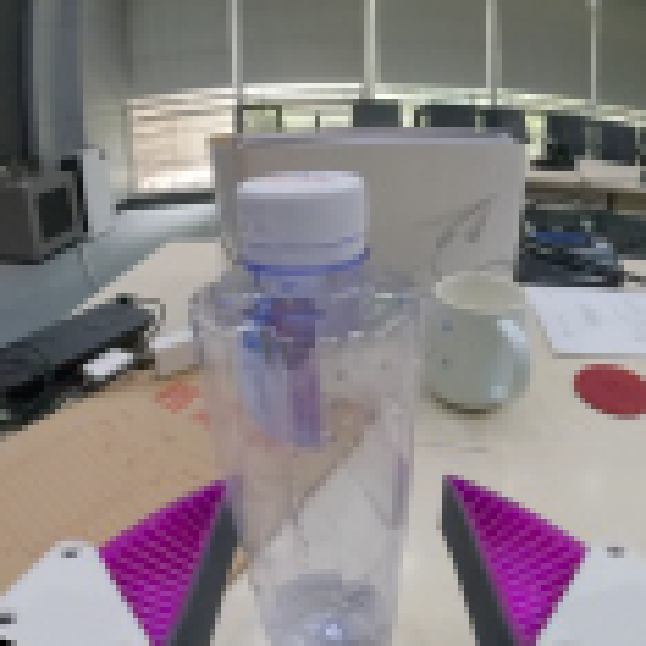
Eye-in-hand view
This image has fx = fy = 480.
In the real scene, the spot at pixel (35,69) and the white cup at (483,339) are separated by 4.43 m, point to point.
In the real scene, the spot at pixel (41,499) and the spot at pixel (190,173) are separated by 5.18 m, point to point.
In the real scene, the spot at pixel (35,129) and the spot at pixel (449,361) are separated by 4.38 m, point to point.
In the real scene, the spot at pixel (24,311) and the spot at pixel (582,118) are separated by 5.49 m, point to point.
The depth of the spot at pixel (24,311) is 2.57 m.
